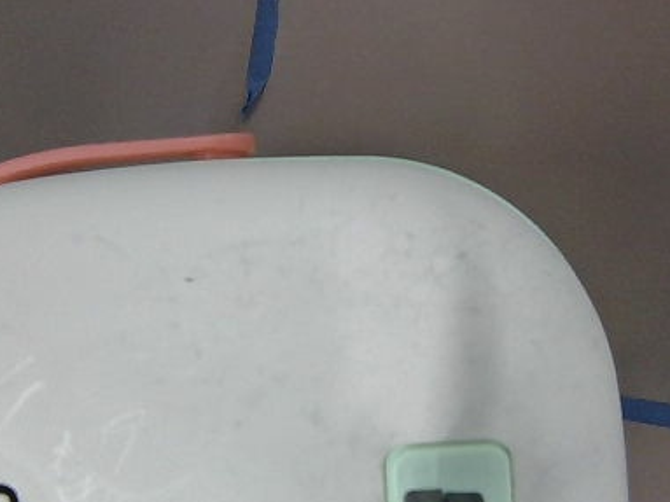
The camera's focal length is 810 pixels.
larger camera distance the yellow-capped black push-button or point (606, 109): can't see any yellow-capped black push-button
point (268, 327) z distance from camera (centimetres): 16.5
can see the small mint-green button: yes
